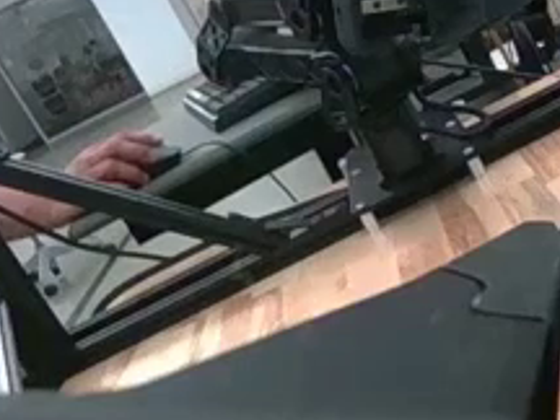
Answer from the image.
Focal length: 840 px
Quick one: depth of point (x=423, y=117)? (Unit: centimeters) 81.2 centimeters, roughly.
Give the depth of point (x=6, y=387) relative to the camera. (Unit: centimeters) Estimated at 75.4 centimeters.
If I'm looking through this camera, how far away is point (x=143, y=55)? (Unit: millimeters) That's 4927 millimeters.
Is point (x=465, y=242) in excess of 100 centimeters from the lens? Nope
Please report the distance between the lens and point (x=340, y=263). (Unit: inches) I'd say 28.5 inches.
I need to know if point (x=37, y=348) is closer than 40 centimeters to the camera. Nope
